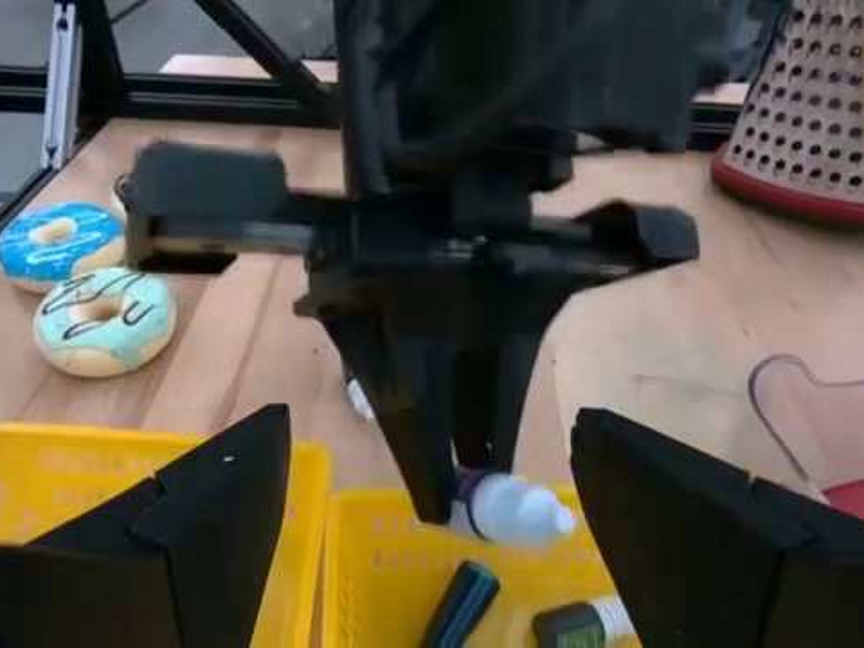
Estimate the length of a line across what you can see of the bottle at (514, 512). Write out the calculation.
Real span ≈ 1.7 cm
Opposite edges: (509, 543), (520, 479)
Span in pixels = √((520 - 509)² + (543 - 479)²) = 65 px
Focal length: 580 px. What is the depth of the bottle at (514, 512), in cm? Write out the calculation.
Depth = focal length · real span / span in pixels = 580 · 1.7 / 65 = 15.2 cm
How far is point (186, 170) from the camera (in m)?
0.126
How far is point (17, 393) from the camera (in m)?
0.339
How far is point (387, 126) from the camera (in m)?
0.153
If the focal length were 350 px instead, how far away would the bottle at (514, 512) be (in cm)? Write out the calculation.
Depth = focal length · real span / span in pixels = 350 · 1.7 / 65 = 9.2 cm
